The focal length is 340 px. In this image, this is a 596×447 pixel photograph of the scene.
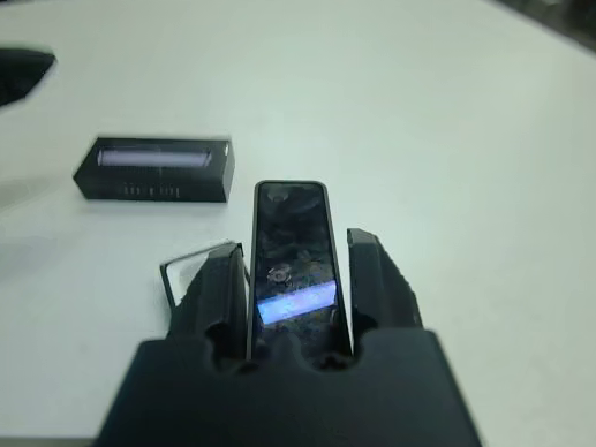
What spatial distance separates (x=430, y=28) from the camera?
1.730 ft

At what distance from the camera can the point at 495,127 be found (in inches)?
14.11

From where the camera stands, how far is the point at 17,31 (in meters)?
0.50

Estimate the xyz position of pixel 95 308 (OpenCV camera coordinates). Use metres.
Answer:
(-0.127, 0.053, 0.209)

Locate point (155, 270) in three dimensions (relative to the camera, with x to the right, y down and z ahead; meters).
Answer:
(-0.097, 0.032, 0.230)

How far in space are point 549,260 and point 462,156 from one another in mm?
123

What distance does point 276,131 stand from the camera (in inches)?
13.56

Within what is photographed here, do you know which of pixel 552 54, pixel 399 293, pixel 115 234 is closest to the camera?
pixel 399 293

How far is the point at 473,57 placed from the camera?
1.527ft

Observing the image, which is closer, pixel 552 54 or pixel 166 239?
pixel 166 239

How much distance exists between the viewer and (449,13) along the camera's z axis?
1.870 feet

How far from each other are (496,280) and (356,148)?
0.17 metres

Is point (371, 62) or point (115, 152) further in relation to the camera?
point (371, 62)

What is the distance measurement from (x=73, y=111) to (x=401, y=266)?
0.36 m

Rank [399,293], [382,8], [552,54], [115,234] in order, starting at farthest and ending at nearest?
[382,8] > [552,54] > [115,234] > [399,293]

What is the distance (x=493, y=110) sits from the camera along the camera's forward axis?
0.38 metres

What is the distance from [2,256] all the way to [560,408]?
363mm

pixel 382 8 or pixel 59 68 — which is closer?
pixel 59 68

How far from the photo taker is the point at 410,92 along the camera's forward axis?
15.78 inches

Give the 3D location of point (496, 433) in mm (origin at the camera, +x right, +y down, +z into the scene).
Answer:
(103, 109, 167)

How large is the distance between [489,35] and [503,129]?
0.25 m

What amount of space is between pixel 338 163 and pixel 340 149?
0.068ft

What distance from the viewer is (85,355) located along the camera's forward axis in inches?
7.44
